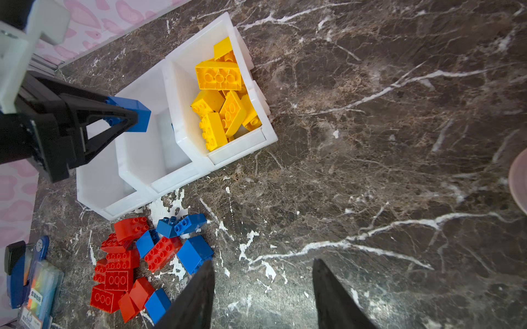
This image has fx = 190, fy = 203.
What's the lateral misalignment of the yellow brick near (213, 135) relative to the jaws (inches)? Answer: left: 2.9 inches
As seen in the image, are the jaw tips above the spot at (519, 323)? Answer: yes
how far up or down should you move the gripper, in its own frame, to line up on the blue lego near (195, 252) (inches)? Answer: down: 5.9 inches
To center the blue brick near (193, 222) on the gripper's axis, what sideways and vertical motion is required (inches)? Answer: left: 4.3 inches and down: 4.6 inches
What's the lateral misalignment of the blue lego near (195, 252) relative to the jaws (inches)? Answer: left: 4.1 inches
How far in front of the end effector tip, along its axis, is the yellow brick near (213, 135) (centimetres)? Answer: 19.7 centimetres
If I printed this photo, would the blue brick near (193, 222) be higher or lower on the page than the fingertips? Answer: higher
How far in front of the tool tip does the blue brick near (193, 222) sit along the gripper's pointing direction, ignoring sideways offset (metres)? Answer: 0.158 metres
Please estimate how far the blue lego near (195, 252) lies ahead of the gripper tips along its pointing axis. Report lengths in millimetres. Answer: 133 millimetres
